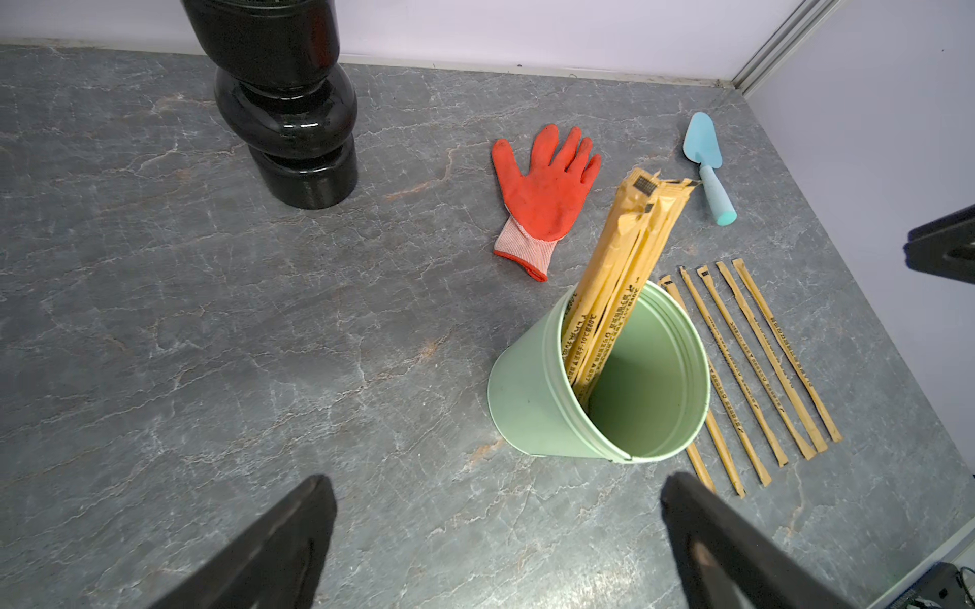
> To get the red glove at (543,195) sharp after focusing on the mint-green cup at (546,421), would the focus have to move closer in?
no
> Suppose a lens blur is added that grows stronger with distance from the camera. Which of the mint-green cup at (546,421) or the red glove at (543,195) would be more blurred?
the red glove
> If y grows downward from the top of the photo, does the mint-green cup at (546,421) have a bigger y than the red glove at (543,195)?
yes
